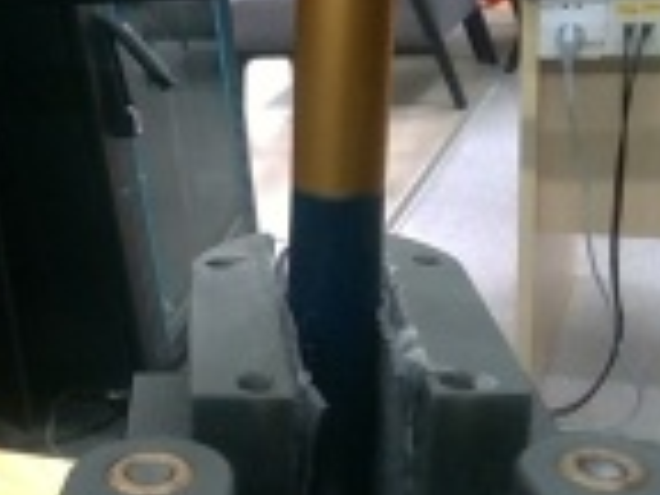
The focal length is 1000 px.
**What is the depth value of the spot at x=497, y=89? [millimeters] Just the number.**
3411

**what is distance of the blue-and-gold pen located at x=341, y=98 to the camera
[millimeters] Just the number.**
94

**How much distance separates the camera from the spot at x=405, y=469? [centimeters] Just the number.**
8.4

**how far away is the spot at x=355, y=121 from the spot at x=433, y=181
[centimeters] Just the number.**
261.3

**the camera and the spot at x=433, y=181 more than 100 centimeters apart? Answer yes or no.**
Yes

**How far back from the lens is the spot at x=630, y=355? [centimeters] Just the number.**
185.6

